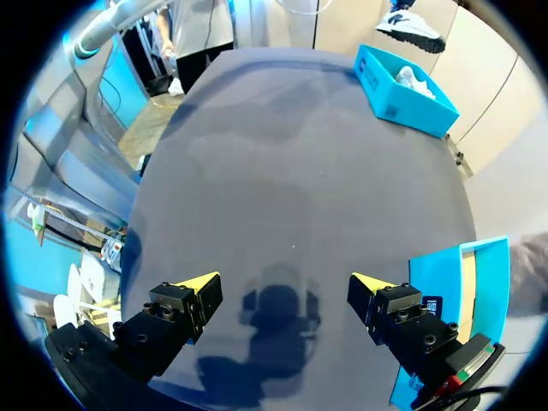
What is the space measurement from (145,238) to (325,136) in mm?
485

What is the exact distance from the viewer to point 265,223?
12.89 inches

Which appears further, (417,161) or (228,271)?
(417,161)

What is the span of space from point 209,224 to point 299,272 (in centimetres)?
19.0

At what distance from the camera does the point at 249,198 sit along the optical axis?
0.344 m

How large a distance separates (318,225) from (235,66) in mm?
730

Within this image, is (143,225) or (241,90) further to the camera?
(241,90)

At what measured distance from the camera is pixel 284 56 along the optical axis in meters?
0.595

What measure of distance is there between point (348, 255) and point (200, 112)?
0.544 meters

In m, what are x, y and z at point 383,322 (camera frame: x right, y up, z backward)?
(0.043, -0.050, -0.060)

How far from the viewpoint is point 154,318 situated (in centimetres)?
5.2

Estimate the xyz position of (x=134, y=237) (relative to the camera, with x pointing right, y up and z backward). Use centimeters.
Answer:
(-35.5, -6.3, -30.5)

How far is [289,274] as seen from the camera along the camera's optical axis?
0.971 ft

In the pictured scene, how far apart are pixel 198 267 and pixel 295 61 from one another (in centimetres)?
81.5

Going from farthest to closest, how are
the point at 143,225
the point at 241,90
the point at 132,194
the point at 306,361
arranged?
the point at 132,194
the point at 241,90
the point at 143,225
the point at 306,361

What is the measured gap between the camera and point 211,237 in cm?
31.5

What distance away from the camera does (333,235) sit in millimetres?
321

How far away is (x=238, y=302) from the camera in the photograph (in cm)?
27.6

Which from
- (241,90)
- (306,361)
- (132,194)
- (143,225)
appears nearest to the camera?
(306,361)

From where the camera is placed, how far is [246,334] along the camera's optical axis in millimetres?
255

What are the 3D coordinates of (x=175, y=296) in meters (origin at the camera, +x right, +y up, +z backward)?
(-0.050, -0.039, -0.063)

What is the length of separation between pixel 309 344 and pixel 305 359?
33mm
